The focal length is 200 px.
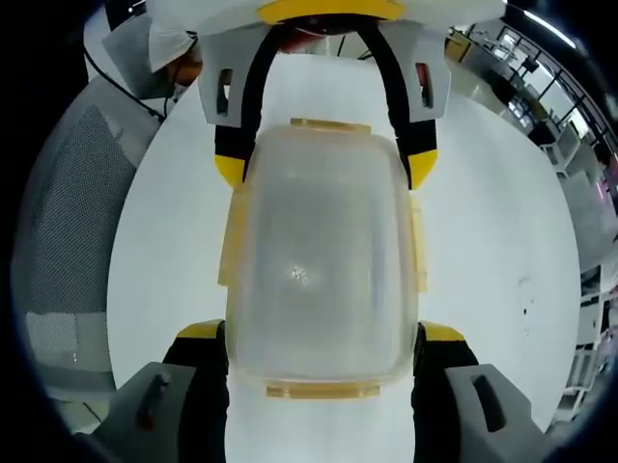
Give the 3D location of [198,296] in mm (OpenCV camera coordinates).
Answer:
(-110, 58, 161)

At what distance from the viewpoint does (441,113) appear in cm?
7.9

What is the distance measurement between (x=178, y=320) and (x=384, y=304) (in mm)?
183

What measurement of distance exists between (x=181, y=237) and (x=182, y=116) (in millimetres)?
212

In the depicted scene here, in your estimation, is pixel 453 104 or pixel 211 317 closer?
pixel 211 317

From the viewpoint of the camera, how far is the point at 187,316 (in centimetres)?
15.4

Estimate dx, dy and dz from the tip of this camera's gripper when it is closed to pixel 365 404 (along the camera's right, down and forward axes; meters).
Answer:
(0.034, 0.106, 0.013)

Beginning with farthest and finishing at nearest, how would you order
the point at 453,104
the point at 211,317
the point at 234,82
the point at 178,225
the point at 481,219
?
the point at 453,104
the point at 481,219
the point at 178,225
the point at 211,317
the point at 234,82

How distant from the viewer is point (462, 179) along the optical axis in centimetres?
22.9

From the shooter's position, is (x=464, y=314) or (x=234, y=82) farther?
(x=464, y=314)

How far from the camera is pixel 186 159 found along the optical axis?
20.5cm

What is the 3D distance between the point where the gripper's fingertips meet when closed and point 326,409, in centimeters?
10.7

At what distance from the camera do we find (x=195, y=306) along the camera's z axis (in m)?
0.158

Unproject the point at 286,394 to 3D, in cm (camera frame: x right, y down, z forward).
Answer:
(-1.7, 9.0, 8.7)

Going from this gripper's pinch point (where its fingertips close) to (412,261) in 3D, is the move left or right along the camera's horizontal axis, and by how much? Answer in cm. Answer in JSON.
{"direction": "right", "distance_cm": 5.2}

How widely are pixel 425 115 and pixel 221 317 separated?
0.210 metres

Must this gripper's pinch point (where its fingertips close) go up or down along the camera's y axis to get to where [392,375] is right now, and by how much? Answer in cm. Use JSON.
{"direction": "down", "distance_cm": 3.1}

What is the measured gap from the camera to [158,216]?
180 millimetres

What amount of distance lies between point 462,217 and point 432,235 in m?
0.062

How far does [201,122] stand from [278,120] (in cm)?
11.6

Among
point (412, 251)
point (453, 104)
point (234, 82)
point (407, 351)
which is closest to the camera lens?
point (234, 82)

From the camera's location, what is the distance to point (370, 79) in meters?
0.286

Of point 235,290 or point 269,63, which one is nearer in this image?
point 269,63

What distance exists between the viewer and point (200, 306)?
0.519 feet

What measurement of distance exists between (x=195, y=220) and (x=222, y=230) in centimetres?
3.5

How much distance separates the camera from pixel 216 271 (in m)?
0.169

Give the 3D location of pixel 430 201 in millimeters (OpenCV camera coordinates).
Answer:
(132, -39, 211)
